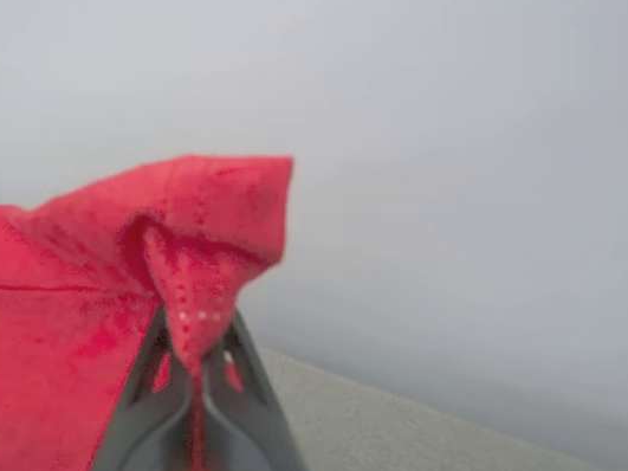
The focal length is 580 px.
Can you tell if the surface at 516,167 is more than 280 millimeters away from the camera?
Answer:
yes
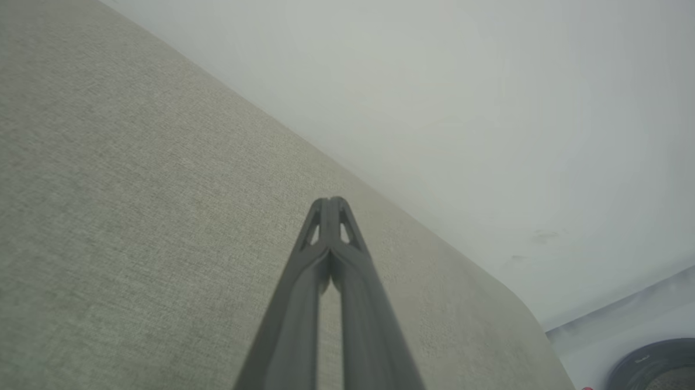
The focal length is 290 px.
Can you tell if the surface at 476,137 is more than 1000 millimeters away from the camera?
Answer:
no
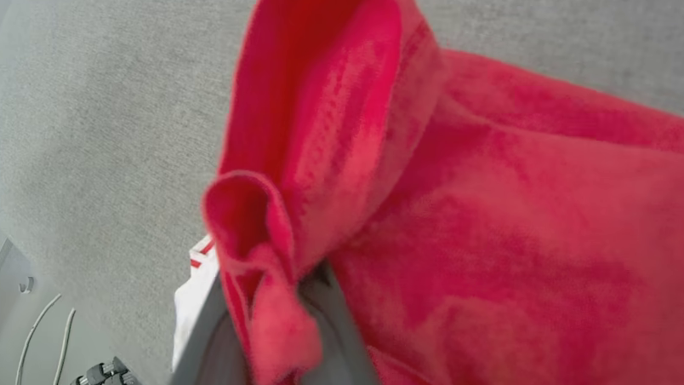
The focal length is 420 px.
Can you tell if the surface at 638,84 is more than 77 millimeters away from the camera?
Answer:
yes
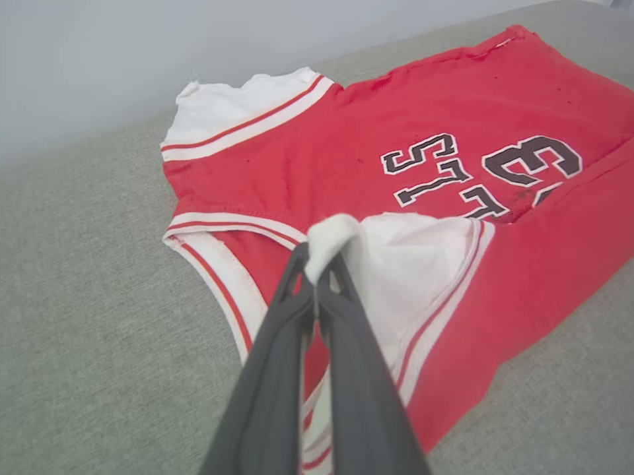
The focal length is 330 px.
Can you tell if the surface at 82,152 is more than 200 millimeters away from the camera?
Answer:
yes
